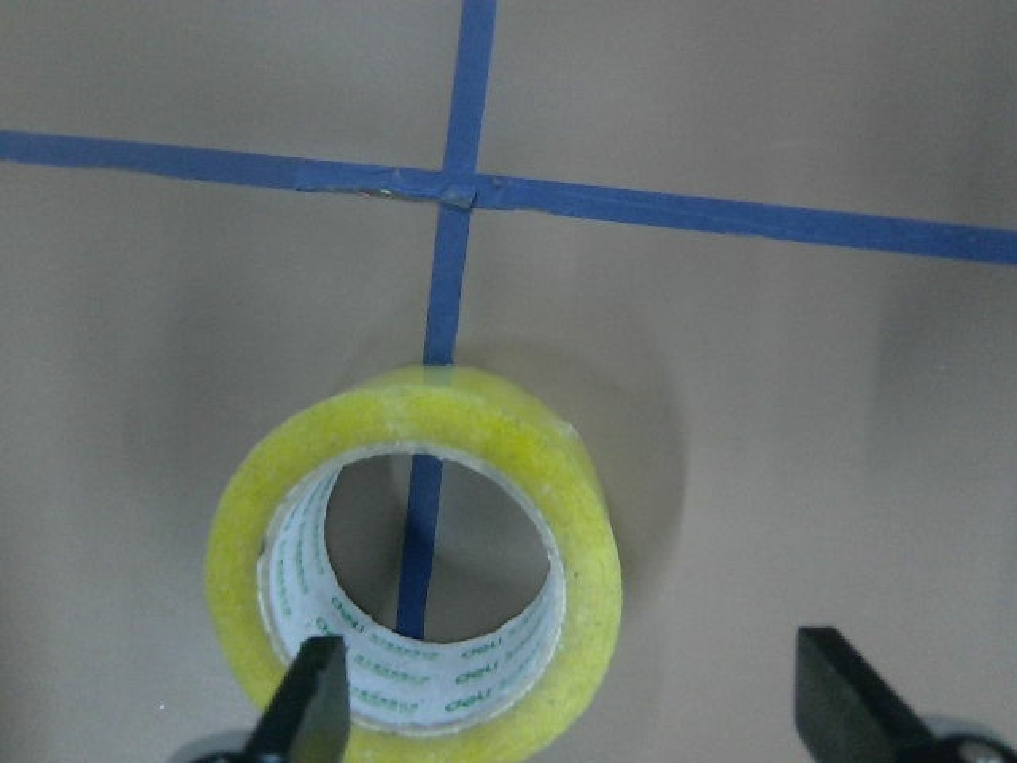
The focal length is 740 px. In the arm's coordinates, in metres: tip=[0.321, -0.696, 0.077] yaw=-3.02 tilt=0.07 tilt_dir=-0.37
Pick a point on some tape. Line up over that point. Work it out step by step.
Tape: pixel (485, 698)
Where the gripper would land: (566, 591)
Offset right in the picture ≈ -0.023 m
Offset up in the picture ≈ -0.034 m
Picture right, in the arm's axes = (cos(yaw), sin(yaw)) = (cos(-3.02), sin(-3.02)) = (-0.993, -0.121)
Picture up, in the arm's axes = (-sin(yaw), cos(yaw)) = (0.121, -0.993)
Move = offset right × picture right + offset up × picture up = -0.023 × (-0.993, -0.121) + (-0.034) × (0.121, -0.993) = (0.019, 0.037) m
Target = tip + move = (0.321, -0.696) + (0.019, 0.037) = (0.340, -0.659) m
Distance to move = √(0.019² + 0.037²) = 0.042 m
Lined up before the move (within 0.02 m)? 0.042 ≥ 0.02, so no
